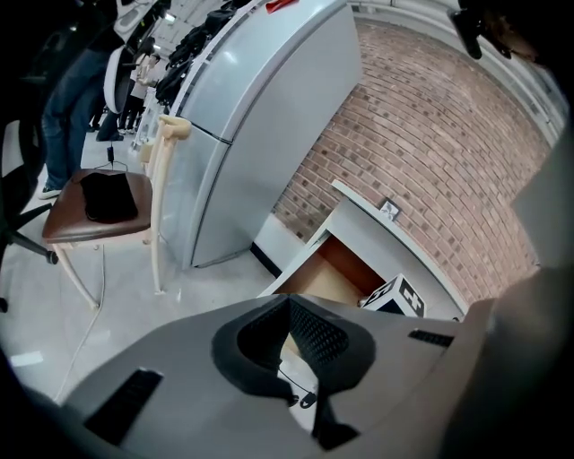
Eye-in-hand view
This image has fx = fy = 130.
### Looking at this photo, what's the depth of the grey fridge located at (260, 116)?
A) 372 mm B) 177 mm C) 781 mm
A

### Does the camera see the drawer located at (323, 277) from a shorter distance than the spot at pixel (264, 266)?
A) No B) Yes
B

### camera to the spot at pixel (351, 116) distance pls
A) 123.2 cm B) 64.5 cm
B

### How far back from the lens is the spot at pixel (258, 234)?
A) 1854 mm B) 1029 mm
B

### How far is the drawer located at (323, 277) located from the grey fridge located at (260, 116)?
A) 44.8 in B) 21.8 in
B

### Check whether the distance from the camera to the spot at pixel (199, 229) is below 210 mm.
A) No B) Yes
A

